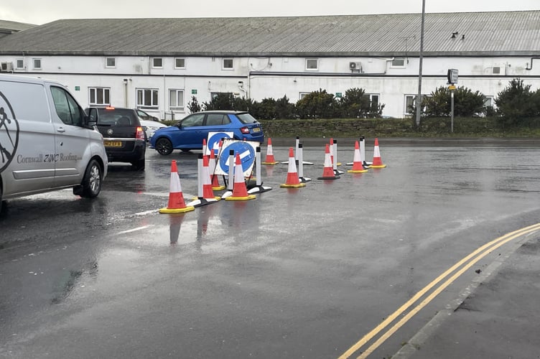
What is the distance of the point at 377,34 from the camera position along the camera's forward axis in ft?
157

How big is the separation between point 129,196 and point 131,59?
3505 cm

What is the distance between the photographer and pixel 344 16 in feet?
178

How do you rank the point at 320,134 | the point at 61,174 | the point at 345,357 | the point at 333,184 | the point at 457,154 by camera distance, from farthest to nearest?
the point at 320,134 > the point at 457,154 > the point at 333,184 > the point at 61,174 > the point at 345,357

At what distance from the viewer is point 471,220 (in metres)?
10.6

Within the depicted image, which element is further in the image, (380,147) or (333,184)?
(380,147)

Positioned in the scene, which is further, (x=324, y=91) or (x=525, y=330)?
(x=324, y=91)

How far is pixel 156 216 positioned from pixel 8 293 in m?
4.59

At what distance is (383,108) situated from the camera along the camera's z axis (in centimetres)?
3831

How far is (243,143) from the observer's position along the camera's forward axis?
47.2 feet

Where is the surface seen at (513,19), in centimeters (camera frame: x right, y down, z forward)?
(1733, -1145, 4894)

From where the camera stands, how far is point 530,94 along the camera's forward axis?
107ft

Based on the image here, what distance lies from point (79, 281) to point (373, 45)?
39.8 meters

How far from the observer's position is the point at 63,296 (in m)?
6.40

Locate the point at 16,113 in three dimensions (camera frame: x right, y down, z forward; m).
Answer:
(-3.84, -0.99, 10.39)

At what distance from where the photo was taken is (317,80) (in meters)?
43.5

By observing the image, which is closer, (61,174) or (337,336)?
(337,336)

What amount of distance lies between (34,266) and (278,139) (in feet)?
84.3

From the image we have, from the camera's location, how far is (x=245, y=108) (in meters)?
37.5

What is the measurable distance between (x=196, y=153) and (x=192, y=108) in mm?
15380

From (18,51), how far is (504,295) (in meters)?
48.1

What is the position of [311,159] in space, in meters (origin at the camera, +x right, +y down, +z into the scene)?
(1.32, -0.65, 21.92)

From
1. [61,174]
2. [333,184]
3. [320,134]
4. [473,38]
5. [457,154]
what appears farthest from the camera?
[473,38]
